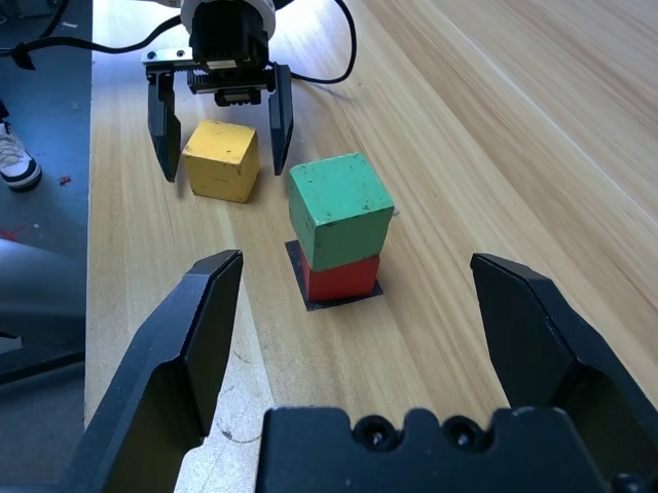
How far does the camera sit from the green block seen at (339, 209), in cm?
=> 19cm
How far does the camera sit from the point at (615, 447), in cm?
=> 7cm
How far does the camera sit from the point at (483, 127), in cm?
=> 35cm
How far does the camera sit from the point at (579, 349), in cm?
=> 8cm
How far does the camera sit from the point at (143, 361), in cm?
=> 7cm
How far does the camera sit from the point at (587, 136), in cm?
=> 35cm
